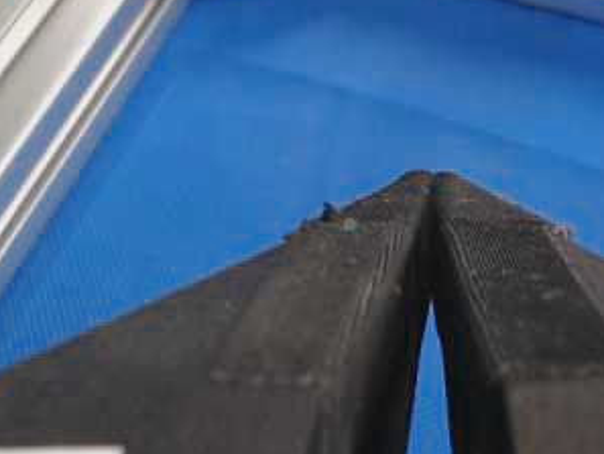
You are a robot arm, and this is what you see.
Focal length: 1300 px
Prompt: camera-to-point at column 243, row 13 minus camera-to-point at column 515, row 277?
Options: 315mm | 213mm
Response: 213mm

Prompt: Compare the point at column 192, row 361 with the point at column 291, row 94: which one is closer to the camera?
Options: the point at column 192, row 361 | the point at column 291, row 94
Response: the point at column 192, row 361

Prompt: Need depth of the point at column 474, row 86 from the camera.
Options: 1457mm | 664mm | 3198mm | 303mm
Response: 303mm

